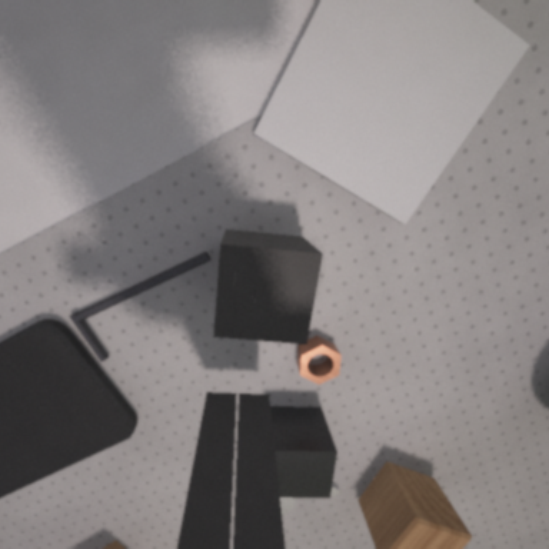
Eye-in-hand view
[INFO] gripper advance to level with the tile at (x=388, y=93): 0.8 inches
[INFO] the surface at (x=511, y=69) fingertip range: 6.9 inches
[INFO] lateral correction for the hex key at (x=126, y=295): left
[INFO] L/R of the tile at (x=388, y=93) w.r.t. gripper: right
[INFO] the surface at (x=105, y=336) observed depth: 5.9 inches
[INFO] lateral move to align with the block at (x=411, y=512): 3.4 inches to the right
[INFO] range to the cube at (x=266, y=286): 4.2 inches
